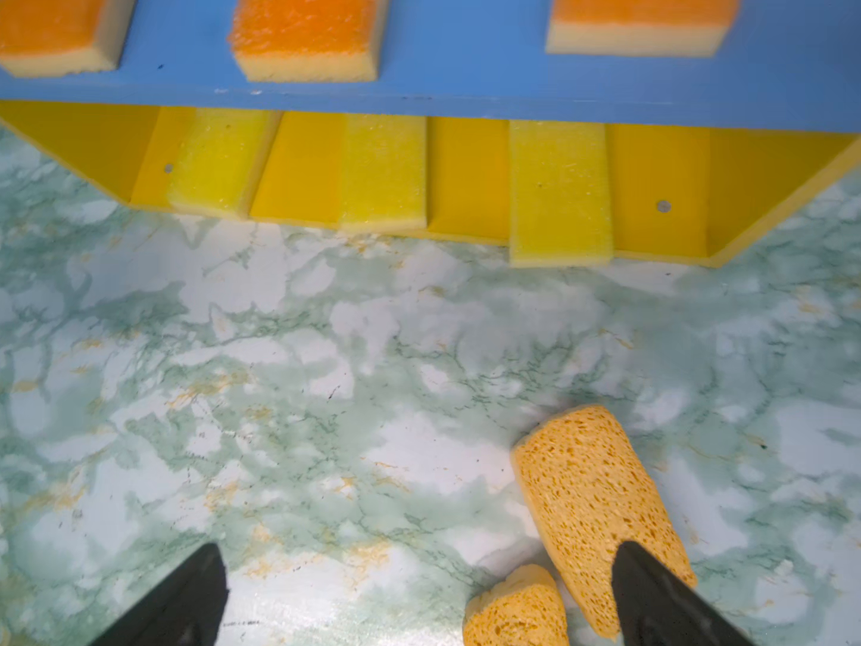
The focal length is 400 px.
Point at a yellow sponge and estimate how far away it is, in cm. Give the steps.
Pixel: (558, 152)
Edges: (511, 193), (610, 193)
Size in pixels = 610 - 511 = 99 px
Physical size ~ 6.9 cm
Distance from the camera = focal length * physical size / size in pixels = 400 * 6.9 / 99 = 27.9 cm
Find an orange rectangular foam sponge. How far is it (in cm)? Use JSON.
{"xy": [606, 21], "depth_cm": 17.1}
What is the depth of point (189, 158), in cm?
34.9
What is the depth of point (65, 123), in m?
0.320
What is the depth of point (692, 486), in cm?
26.8
